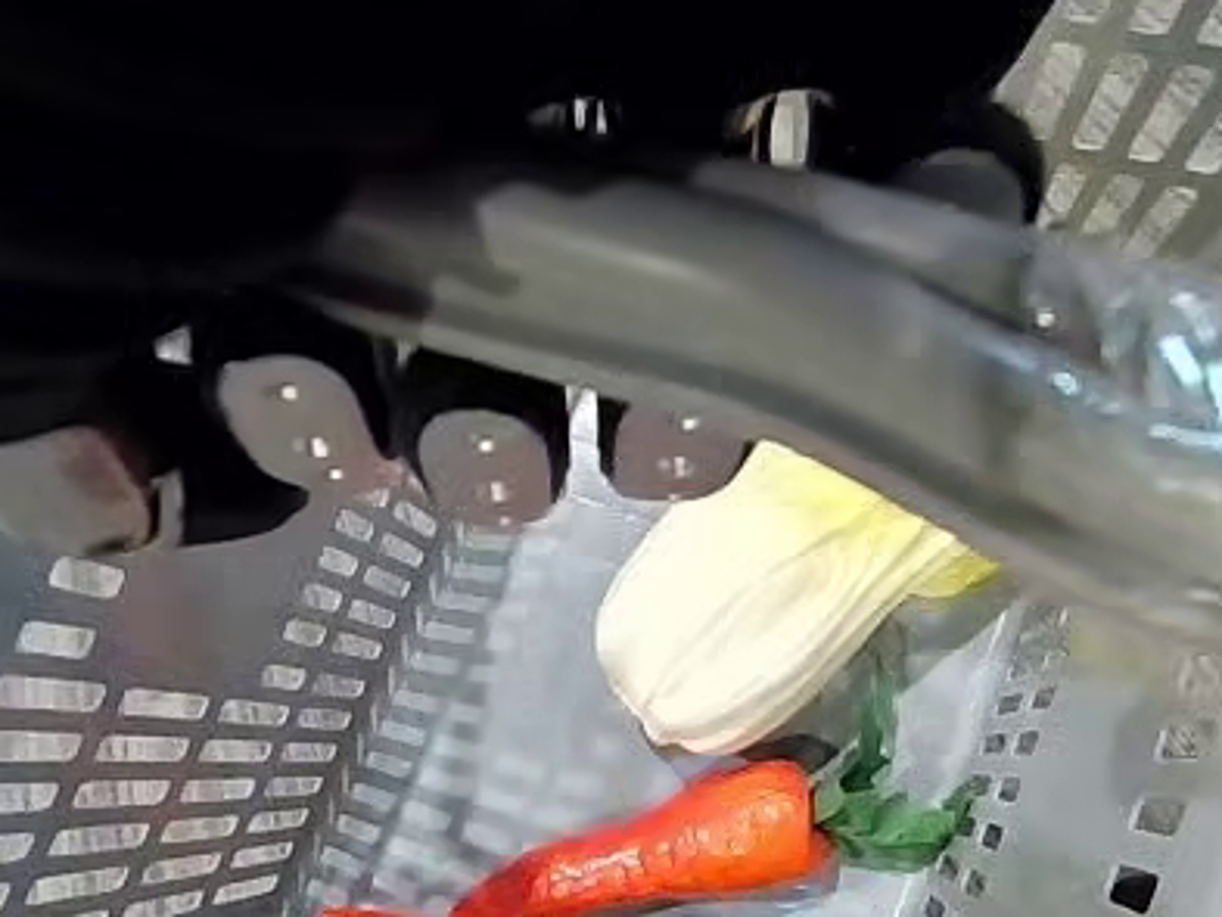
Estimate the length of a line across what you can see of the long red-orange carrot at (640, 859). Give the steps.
Real size ≈ 13.0 cm
Edges: (455, 909), (813, 813)
Size in the image = √((813 - 455)² + (909 - 813)²) = 371 px
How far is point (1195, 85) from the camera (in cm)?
21.7
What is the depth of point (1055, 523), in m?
0.062
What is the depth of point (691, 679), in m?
0.289
